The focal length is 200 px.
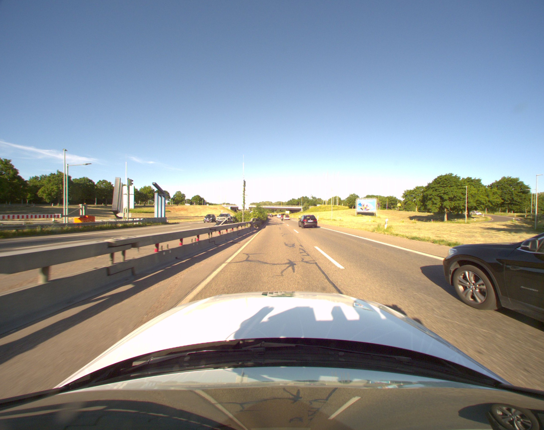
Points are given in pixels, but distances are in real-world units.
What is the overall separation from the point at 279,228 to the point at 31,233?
64.3ft

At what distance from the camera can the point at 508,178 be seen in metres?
77.7

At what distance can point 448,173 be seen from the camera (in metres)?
57.7

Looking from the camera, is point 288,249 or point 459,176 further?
point 459,176

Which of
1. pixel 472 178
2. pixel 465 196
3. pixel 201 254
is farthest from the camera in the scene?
pixel 472 178

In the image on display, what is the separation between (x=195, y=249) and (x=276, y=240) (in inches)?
205

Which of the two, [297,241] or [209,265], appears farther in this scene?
[297,241]

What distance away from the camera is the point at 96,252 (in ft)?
12.7

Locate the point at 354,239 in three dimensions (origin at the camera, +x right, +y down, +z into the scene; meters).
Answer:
(4.65, 1.49, 12.01)

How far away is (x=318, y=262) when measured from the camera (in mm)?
6458

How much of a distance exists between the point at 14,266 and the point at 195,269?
3.27 meters

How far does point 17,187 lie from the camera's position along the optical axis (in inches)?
2473

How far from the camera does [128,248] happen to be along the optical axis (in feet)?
15.3

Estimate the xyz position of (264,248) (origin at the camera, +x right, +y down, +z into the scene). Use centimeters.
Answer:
(-52, 157, 945)

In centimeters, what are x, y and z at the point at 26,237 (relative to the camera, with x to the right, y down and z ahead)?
(-1580, 149, 1290)

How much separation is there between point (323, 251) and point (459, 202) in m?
71.5

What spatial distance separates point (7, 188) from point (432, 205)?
91.5 metres

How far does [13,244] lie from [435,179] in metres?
78.5

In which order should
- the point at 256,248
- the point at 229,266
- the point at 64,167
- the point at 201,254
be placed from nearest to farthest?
1. the point at 229,266
2. the point at 201,254
3. the point at 256,248
4. the point at 64,167

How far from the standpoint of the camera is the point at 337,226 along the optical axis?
24.7 metres

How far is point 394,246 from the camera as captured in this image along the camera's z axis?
30.1 ft

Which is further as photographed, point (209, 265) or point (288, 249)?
point (288, 249)

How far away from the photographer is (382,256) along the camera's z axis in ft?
23.4
